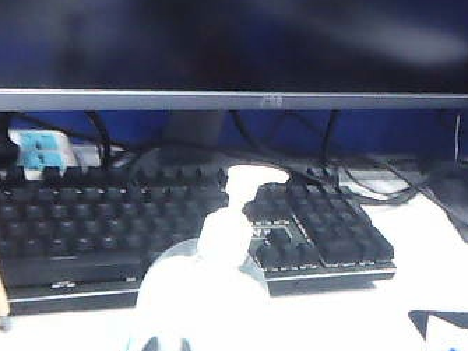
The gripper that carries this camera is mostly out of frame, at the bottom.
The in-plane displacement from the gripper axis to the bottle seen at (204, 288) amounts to 0.8 centimetres to the left and 20.8 centimetres down.
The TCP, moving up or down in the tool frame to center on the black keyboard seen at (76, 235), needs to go 25.4 centimetres down.
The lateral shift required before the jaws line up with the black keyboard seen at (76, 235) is 11.2 centimetres to the left.
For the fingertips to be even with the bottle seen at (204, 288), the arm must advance 21.3 centimetres.
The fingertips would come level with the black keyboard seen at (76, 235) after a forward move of 31.0 centimetres.
